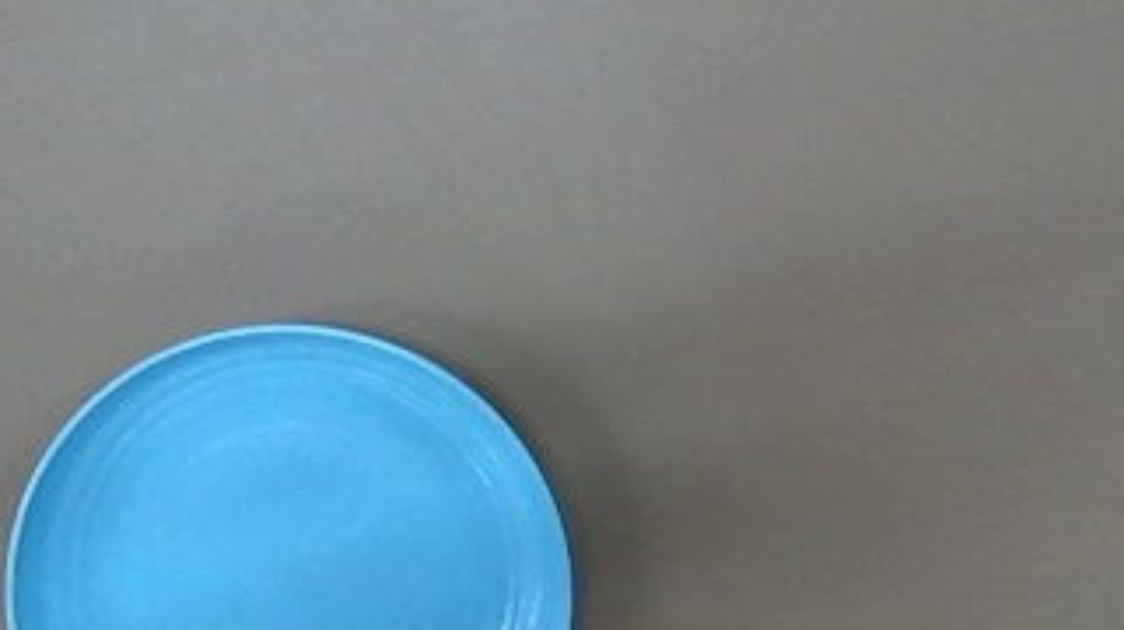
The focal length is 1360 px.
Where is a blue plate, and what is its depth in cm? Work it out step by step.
Location: (292, 593)
Endpoints: (8, 595), (569, 595)
Span in the image = 569 - 8 = 561 px
Actual span ≈ 19.7 cm
Distance = focal length · actual span / span in the image = 1360 · 19.7 / 561 = 47.8 cm
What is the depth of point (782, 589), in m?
0.51
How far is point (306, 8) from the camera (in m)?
0.47
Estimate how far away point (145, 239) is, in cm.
48.1
